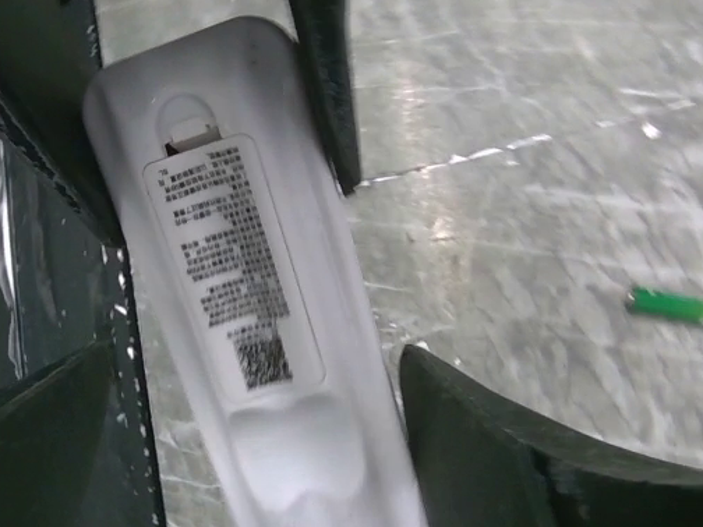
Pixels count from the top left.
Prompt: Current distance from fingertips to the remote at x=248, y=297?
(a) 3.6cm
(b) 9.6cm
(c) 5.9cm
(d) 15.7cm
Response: a

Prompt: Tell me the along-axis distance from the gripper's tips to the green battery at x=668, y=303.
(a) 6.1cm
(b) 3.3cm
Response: a

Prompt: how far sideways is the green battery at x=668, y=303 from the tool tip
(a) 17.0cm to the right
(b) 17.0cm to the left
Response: a

